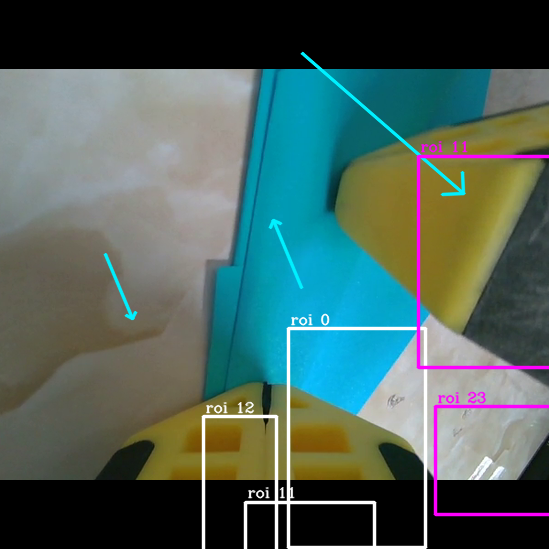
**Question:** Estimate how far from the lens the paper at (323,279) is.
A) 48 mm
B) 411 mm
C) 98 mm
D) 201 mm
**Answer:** C

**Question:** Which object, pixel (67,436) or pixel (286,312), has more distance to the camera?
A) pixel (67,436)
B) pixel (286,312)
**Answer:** B

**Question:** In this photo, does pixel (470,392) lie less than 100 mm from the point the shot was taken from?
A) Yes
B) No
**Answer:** B

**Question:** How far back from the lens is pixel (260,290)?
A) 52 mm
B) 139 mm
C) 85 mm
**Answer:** C

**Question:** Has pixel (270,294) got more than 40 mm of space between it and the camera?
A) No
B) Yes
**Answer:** B

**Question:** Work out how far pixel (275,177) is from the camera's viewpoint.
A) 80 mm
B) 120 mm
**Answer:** A

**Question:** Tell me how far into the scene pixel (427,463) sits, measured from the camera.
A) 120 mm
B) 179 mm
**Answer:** B

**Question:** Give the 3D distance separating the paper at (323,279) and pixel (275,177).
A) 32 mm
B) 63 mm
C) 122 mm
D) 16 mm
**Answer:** A

